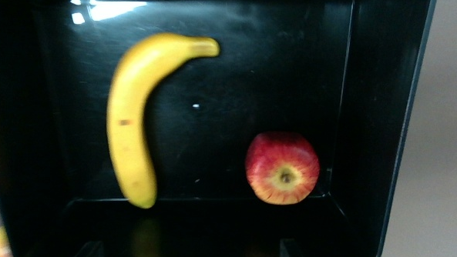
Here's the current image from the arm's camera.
A tray lid slides in from the camera's right side. Which is hidden first: the apple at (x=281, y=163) or the banana?
The apple
If the apple were removed, would the number of items to the left of the gripper, from the camera's view, go down?
No
